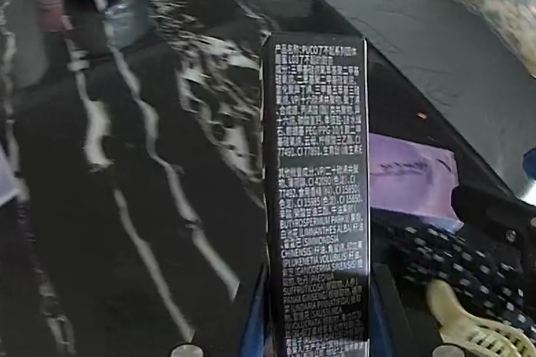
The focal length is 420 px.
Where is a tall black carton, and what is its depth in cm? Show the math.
Location: (318, 222)
Opposite edges: (268, 239), (370, 237)
Apparent span = √((370 − 268)² + (239 − 237)²) = 102 px
Actual span ≈ 2.6 cm
Depth = focal length × actual span ÷ apparent span = 420 × 2.6 ÷ 102 = 10.7 cm
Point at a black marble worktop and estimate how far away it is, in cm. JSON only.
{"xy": [94, 127], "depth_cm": 22.0}
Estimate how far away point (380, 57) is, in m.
0.309
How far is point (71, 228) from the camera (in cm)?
18.3
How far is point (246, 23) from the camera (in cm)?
30.2
